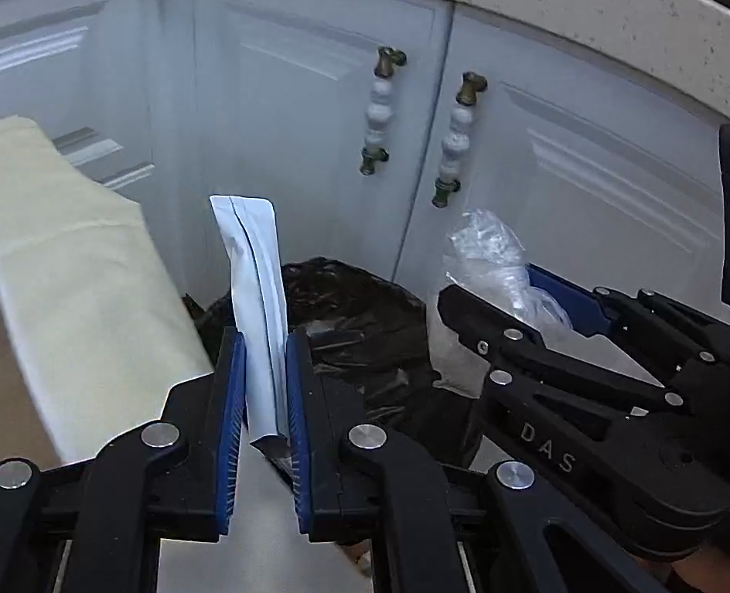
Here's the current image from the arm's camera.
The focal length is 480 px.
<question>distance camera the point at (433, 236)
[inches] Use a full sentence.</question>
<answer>The camera sees the point at (433, 236) at a depth of 17.6 inches.</answer>
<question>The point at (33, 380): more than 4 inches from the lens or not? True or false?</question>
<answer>true</answer>
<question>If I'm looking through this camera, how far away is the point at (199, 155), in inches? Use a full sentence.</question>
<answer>In this image, the depth of the point at (199, 155) is roughly 24.3 inches.</answer>
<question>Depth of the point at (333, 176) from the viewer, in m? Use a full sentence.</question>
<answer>The z-distance from the camera to the point at (333, 176) is 0.478 meters.</answer>
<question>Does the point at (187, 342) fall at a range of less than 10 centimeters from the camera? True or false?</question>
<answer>false</answer>
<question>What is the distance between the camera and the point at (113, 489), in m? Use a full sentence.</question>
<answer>The range from the camera to the point at (113, 489) is 0.062 meters.</answer>
